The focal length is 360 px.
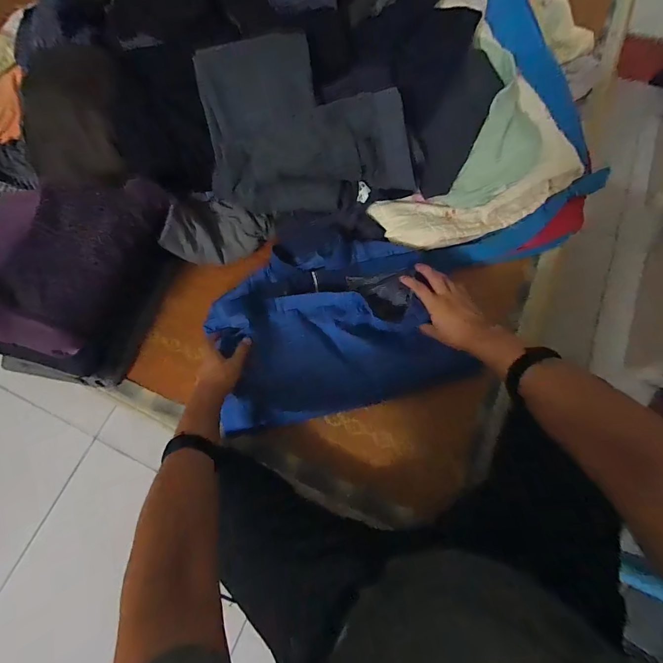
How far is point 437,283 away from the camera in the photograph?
0.626 meters

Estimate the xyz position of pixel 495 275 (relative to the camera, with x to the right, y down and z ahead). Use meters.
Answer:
(0.336, -0.114, 0.729)

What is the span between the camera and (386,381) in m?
0.689

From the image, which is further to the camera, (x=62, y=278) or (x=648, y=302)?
(x=648, y=302)

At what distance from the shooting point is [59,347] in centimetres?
62.2

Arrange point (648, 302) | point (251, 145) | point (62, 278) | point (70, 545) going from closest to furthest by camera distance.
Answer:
point (62, 278), point (251, 145), point (70, 545), point (648, 302)

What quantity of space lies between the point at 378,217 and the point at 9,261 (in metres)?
0.699

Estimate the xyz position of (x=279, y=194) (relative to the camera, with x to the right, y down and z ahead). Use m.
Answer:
(-0.108, -0.284, 0.737)

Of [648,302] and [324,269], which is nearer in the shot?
[324,269]

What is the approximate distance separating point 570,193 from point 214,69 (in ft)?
2.592

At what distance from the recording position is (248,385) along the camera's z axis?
0.676 meters

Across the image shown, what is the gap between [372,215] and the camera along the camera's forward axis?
77.3 cm

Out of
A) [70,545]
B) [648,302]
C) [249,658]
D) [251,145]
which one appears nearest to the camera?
[249,658]

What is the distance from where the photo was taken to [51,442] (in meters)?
1.266

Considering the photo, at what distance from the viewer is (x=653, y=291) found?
108.8 centimetres

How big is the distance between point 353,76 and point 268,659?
999mm

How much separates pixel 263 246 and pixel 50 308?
1.380 ft

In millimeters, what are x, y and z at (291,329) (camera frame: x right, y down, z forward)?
(-79, -4, 707)

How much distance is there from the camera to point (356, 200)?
0.748 meters

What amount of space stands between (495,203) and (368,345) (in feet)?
1.385

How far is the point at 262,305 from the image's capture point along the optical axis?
2.318 feet

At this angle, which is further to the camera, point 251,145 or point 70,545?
point 70,545

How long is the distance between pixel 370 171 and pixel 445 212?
7.88 inches
